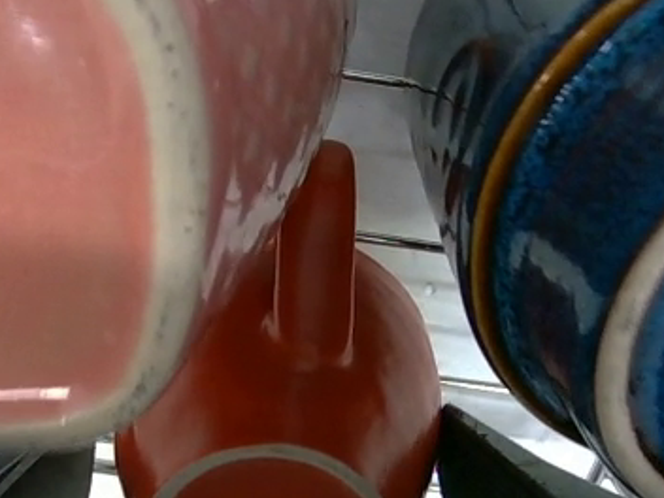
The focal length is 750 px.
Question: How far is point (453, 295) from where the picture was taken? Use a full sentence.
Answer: Relative to the camera, point (453, 295) sits at a depth of 0.181m.

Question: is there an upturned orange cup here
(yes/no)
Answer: yes

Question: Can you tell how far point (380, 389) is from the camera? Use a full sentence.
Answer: Point (380, 389) has a depth from the camera of 0.115m.

